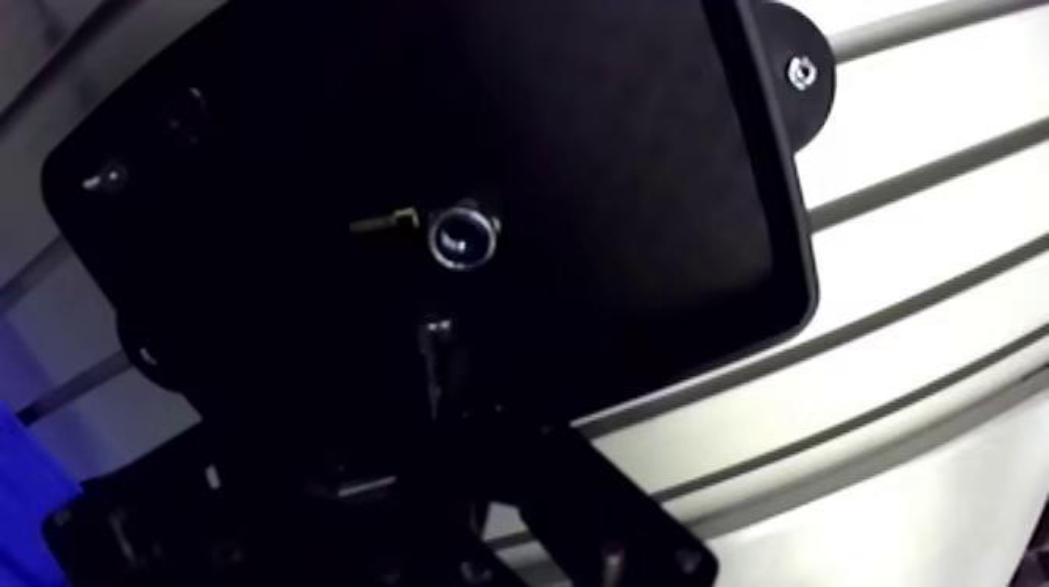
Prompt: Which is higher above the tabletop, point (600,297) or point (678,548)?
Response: point (678,548)

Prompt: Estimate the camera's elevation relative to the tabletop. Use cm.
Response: 15.3 centimeters

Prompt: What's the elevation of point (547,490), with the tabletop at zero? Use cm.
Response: 7.2 centimeters

